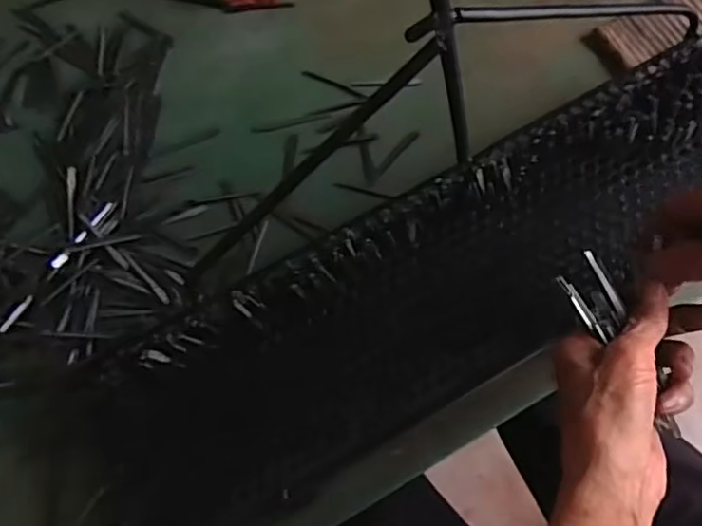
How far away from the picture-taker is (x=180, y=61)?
62.1cm

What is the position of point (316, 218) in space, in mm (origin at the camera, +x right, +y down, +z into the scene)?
(-24, -39, 548)

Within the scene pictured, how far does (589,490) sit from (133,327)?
1.219ft

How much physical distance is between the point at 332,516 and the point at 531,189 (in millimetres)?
274

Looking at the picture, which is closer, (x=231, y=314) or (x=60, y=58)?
(x=231, y=314)

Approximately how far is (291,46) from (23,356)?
0.338 metres

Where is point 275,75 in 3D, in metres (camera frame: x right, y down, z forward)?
(-0.065, -0.174, 0.596)

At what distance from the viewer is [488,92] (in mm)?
578

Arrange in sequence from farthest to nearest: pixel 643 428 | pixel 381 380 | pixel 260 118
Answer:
pixel 260 118, pixel 381 380, pixel 643 428

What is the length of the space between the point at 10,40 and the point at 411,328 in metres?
0.496

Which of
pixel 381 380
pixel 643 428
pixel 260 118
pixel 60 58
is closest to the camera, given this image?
pixel 643 428

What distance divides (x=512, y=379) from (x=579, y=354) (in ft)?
0.419

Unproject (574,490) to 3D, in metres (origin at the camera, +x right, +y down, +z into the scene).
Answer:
(0.109, 0.110, 0.296)

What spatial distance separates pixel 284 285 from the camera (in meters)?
0.445

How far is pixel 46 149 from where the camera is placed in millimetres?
623

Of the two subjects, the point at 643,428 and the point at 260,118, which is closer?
the point at 643,428

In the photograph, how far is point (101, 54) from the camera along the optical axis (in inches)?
25.17

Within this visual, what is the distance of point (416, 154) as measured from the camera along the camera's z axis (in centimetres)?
55.8

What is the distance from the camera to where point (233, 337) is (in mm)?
458

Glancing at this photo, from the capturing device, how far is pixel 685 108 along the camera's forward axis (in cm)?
41.1

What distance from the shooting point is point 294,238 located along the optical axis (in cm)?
54.6

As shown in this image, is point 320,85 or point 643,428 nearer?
point 643,428

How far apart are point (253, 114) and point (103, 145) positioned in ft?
0.436
